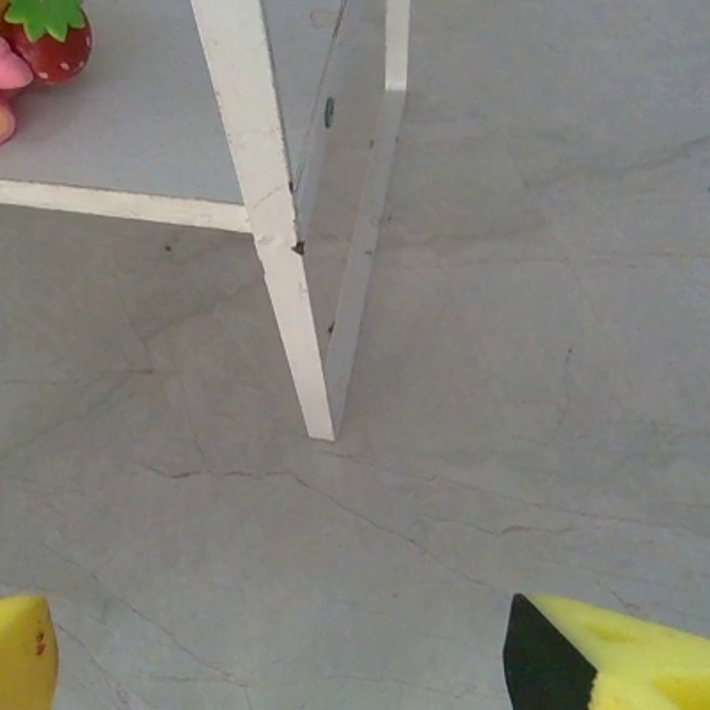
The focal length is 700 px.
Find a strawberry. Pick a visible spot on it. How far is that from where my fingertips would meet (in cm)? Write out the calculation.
Where the fingertips would meet: at (281, 632), depth: about 9.3 cm
Strawberry: at (54, 48), depth: about 16.1 cm
Ahead = object depth - fingertip depth = 16.1 - 9.3 = 6.8 cm
Right of the fingertips: about -5.2 cm
Down from the fingertips: about -11.0 cm
Straight-line distance = sqrt(ahead^2 + right^2 + down^2) = sqrt(6.8^2 + (-5.2)^2 + (-11.0)^2) = 13.9 cm
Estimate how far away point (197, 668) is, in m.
0.275
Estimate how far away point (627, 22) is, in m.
0.378
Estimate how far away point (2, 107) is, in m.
0.171
